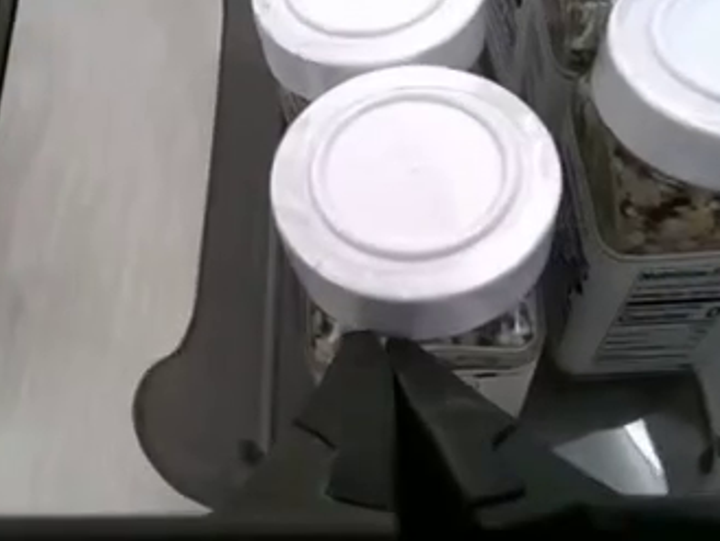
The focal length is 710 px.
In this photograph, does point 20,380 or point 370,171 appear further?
point 20,380

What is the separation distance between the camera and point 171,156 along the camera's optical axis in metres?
0.26

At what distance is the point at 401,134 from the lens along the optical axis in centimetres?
11.3

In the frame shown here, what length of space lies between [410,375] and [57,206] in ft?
0.68

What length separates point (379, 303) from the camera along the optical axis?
10.4 cm

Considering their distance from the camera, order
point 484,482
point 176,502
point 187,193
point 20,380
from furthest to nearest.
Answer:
1. point 187,193
2. point 20,380
3. point 176,502
4. point 484,482

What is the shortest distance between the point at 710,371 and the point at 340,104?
0.15 metres

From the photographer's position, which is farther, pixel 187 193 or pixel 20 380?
pixel 187 193

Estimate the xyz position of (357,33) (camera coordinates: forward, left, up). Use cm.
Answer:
(12.7, 0.1, 4.3)

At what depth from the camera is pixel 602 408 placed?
20.2 centimetres

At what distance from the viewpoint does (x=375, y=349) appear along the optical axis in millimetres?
100

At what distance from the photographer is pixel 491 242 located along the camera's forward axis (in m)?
0.10

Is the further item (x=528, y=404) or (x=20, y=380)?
(x=20, y=380)

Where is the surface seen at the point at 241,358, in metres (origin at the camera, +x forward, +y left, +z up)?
(0.220, 0.037, -0.027)

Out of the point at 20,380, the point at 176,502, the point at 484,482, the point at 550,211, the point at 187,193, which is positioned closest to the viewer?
the point at 484,482

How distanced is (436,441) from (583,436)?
139 mm

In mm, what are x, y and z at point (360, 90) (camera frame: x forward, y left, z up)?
(118, 0, 30)

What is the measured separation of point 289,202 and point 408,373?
34 millimetres

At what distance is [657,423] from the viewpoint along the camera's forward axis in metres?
0.20

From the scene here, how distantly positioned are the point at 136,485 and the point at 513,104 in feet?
0.51

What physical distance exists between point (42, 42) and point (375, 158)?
25.0cm

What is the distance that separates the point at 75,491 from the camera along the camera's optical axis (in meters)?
0.21

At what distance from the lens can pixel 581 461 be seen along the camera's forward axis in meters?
0.20
